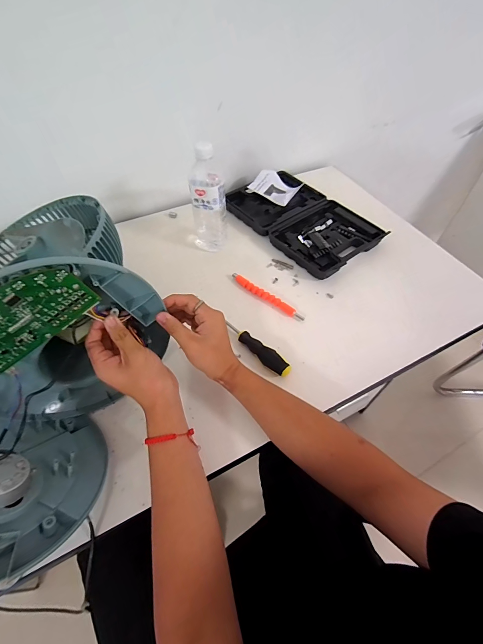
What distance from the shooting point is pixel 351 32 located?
32.54 inches

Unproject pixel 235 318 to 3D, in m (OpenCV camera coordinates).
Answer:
(-0.011, -0.006, 0.581)

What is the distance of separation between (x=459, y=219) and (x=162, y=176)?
48.67 inches

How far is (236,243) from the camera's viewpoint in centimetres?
70.4

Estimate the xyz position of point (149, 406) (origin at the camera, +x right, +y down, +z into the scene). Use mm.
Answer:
(-112, 103, 385)

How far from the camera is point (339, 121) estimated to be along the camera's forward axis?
3.012ft

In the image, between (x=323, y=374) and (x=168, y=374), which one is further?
(x=323, y=374)

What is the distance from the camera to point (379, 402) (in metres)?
1.247

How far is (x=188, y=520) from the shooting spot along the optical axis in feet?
1.124

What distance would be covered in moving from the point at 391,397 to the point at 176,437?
1107mm

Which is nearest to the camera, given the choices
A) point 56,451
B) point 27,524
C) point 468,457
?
point 27,524

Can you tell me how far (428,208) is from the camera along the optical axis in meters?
1.366

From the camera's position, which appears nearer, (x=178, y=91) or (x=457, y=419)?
(x=178, y=91)

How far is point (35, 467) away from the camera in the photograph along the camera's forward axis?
1.221ft

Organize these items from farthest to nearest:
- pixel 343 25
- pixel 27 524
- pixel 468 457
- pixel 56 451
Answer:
pixel 468 457, pixel 343 25, pixel 56 451, pixel 27 524

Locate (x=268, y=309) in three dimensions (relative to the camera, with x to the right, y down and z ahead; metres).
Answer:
(0.051, -0.024, 0.593)

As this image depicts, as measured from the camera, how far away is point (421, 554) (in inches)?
12.50

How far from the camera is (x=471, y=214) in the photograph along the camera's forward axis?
4.188ft

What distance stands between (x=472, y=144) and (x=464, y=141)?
0.029 meters

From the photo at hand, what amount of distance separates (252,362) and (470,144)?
49.71 inches

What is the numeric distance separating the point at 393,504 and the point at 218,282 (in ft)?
1.489

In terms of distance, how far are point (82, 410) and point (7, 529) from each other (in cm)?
16.6
